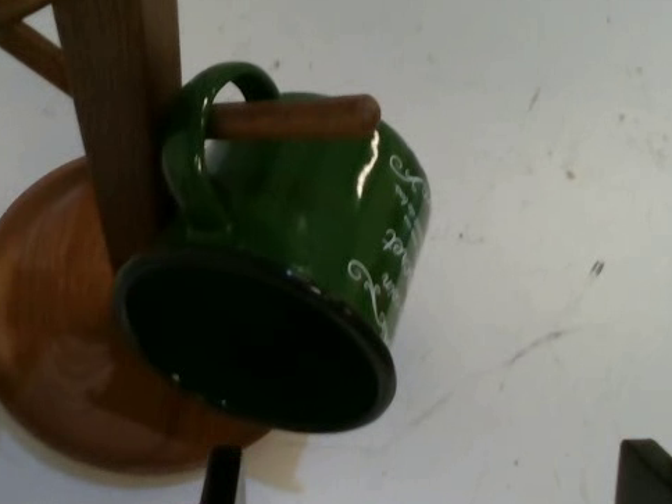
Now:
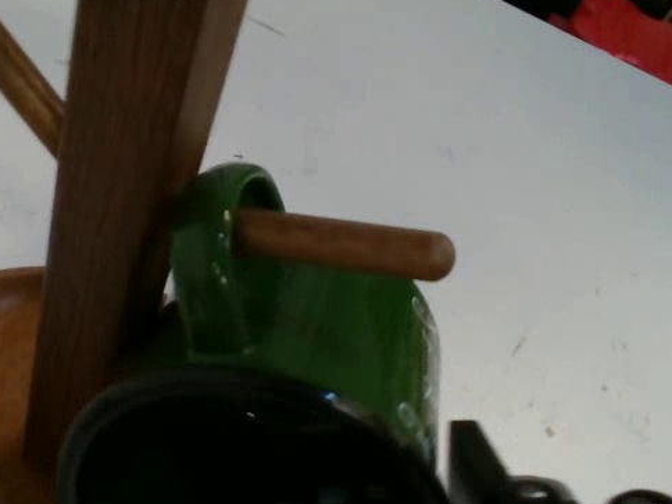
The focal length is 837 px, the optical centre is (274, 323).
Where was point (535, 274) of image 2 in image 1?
[542, 22]
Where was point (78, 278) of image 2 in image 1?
[115, 184]
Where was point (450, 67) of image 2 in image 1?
out of view
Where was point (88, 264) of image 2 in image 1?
[118, 174]
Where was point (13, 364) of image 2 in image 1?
[94, 242]
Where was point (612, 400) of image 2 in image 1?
[630, 128]
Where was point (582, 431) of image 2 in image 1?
[602, 166]
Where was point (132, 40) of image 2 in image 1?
[91, 18]
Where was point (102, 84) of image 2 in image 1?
[80, 50]
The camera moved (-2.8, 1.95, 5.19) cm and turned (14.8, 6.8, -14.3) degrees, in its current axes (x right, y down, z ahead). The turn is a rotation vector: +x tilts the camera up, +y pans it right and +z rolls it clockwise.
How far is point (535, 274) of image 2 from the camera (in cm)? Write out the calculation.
Same point in image 1: (542, 22)
Lens distortion: small
With the camera's turn undone = (542, 22) rotated by (-14.8, -6.8, 14.3) degrees = (461, 310)
Disparity in x = 461 − 535 = -74 px
Pixels from centre = 461 − 274 = 187 px
Depth = (focal length × move right − pixels from centre × move ahead) ÷ disparity = (837 × (-2.8) − 187 × 5.19) ÷ (-74) = (-2343.6 − 970.53) ÷ (-74) = -3314.13 ÷ (-74) = 44.8 cm
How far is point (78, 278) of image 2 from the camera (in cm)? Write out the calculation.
Same point in image 1: (115, 184)
Lens distortion: small
With the camera's turn undone = (115, 184) rotated by (-14.8, -6.8, 14.3) degrees = (26, 351)
Disparity in y = 351 − 278 = 73 px
Pixels from centre = 351 − 323 = 28 px
Depth = (focal length × move down − pixels from centre × move ahead) ÷ disparity = (837 × 1.95 − 28 × 5.19) ÷ 73 = (1632.15 − 145.32) ÷ 73 = 1486.83 ÷ 73 = 20.4 cm
